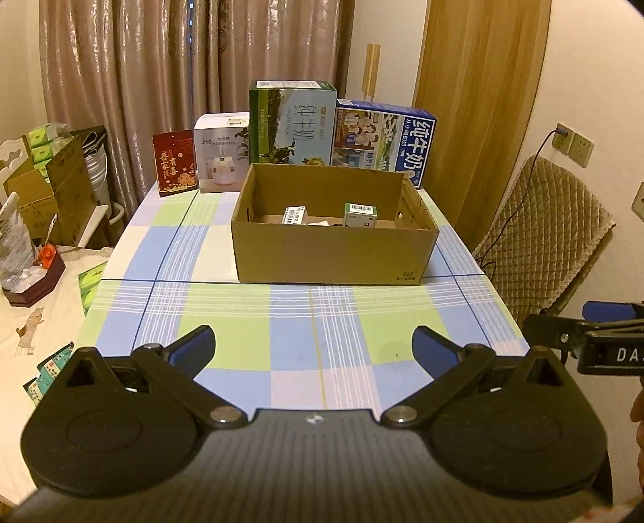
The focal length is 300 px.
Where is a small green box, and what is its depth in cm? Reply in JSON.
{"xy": [360, 215], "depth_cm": 50.3}
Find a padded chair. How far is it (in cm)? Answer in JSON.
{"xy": [543, 237], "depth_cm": 76.4}
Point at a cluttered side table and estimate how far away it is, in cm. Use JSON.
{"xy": [60, 308], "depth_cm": 69.7}
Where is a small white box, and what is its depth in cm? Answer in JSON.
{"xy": [294, 215], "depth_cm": 56.0}
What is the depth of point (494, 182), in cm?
98.3
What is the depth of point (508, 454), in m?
0.039
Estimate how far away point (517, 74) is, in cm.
69.2
